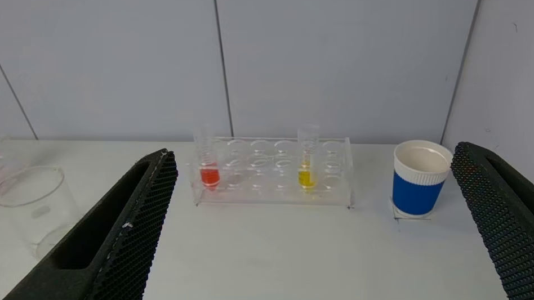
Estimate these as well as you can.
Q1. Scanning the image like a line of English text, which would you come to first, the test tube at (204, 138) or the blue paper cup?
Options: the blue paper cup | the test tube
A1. the test tube

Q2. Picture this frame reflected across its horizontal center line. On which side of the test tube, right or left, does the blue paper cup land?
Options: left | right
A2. right

